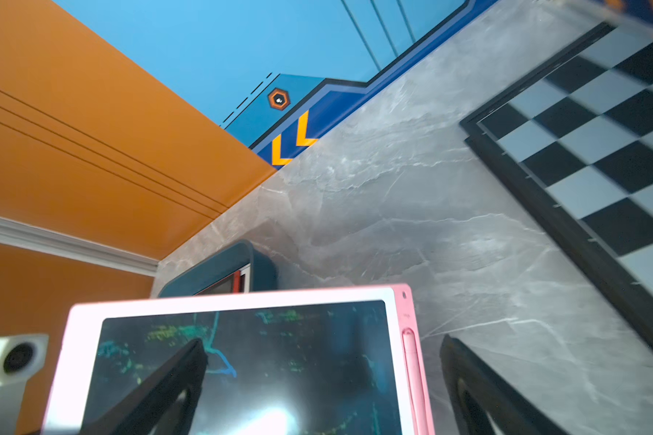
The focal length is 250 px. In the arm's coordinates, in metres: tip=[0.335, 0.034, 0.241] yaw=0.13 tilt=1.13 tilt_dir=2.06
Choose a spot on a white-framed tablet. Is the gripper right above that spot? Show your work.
White-framed tablet: pixel (306, 354)
Spot straight below the gripper: (458, 365)
Error right in the image ≈ -0.077 m
Error up in the image ≈ 0.004 m
Image right, in the arm's axes = (cos(yaw), sin(yaw)) = (cos(0.13), sin(0.13)) = (0.992, 0.130)
Image up, in the arm's axes = (-sin(yaw), cos(yaw)) = (-0.130, 0.992)
Move = error right × image right + error up × image up = -0.077 × (0.992, 0.130) + 0.004 × (-0.130, 0.992) = (-0.077, -0.006) m
New position = tip + move = (0.335, 0.034) + (-0.077, -0.006) = (0.258, 0.028) m
Distance to move = √((-0.077)² + (-0.006)²) = 0.077 m
Lined up (within 0.02 m)? 0.077 ≥ 0.02, so no
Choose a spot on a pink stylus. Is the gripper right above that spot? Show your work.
Pink stylus: pixel (408, 334)
Spot straight below the gripper: (458, 365)
Error right in the image ≈ -0.011 m
Error up in the image ≈ 0.018 m
Image right, in the arm's axes = (cos(yaw), sin(yaw)) = (cos(0.13), sin(0.13)) = (0.992, 0.130)
Image up, in the arm's axes = (-sin(yaw), cos(yaw)) = (-0.130, 0.992)
Move = error right × image right + error up × image up = -0.011 × (0.992, 0.130) + 0.018 × (-0.130, 0.992) = (-0.013, 0.016) m
New position = tip + move = (0.335, 0.034) + (-0.013, 0.016) = (0.322, 0.050) m
Distance to move = √((-0.013)² + 0.016²) = 0.021 m
Lined up (within 0.02 m)? 0.021 ≥ 0.02, so no
